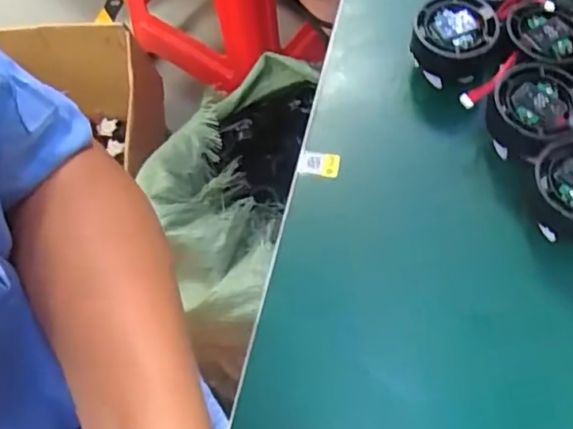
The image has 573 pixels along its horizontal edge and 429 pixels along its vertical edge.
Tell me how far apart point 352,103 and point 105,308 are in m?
0.223

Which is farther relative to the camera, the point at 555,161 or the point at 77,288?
the point at 555,161

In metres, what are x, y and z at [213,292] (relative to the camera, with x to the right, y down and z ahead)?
(-0.088, 0.094, 0.742)

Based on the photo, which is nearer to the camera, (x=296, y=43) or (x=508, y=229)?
(x=508, y=229)

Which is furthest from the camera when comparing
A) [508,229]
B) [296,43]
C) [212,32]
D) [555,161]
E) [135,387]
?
[212,32]

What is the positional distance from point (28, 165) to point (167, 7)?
1161 mm

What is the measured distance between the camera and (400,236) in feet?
1.289

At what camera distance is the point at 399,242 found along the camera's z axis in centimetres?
39.3

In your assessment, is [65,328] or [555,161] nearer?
[65,328]

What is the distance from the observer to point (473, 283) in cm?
35.9

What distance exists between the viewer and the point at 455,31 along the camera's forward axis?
36.2 cm

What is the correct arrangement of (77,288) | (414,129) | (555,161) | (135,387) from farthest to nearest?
(414,129) > (555,161) > (77,288) > (135,387)

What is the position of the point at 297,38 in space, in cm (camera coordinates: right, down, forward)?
(2.3, -35.9, 119.5)

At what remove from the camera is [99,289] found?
0.913ft

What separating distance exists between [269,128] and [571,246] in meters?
0.650

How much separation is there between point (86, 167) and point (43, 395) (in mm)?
131

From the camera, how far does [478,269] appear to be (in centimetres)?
36.0

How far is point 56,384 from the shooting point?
36.2cm

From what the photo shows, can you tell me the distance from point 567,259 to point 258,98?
0.627m

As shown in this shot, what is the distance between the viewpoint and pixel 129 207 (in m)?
0.314

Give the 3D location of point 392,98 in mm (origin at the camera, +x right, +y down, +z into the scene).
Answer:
(73, -81, 406)

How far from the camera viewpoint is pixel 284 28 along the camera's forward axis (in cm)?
120.1

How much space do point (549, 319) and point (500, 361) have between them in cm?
3.6
